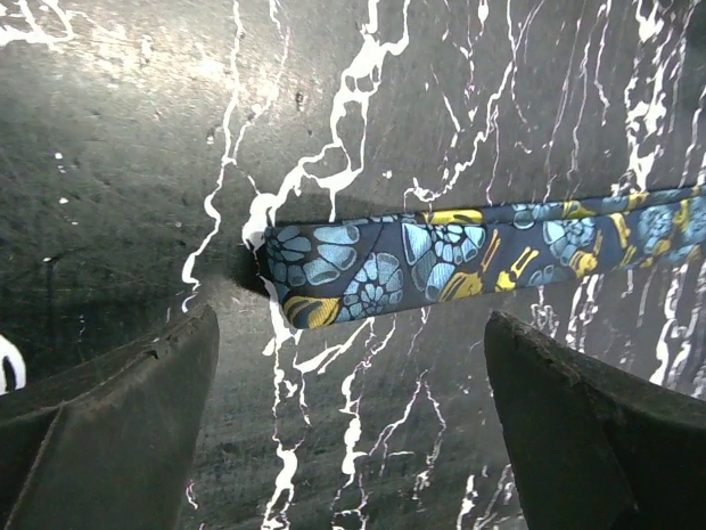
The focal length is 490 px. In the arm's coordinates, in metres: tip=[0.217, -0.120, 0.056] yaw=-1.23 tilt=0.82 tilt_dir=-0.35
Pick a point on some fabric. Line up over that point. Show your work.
Fabric: at (358, 268)
Spot straight below the gripper: (316, 300)
Error right in the picture: about 0.019 m
Error up in the picture: about 0.008 m
Picture right, in the arm's axes = (cos(yaw), sin(yaw)) = (cos(-1.23), sin(-1.23)) = (0.334, -0.942)
Picture up, in the arm's axes = (-sin(yaw), cos(yaw)) = (0.942, 0.334)
Move = error right * picture right + error up * picture up = 0.019 * (0.334, -0.942) + 0.008 * (0.942, 0.334) = (0.014, -0.015) m
Goal = tip + move = (0.217, -0.120) + (0.014, -0.015) = (0.231, -0.135) m
Distance to move = sqrt(0.014^2 + (-0.015)^2) = 0.021 m
Lined up before moving (within 0.02 m)? 0.021 >= 0.02, so no
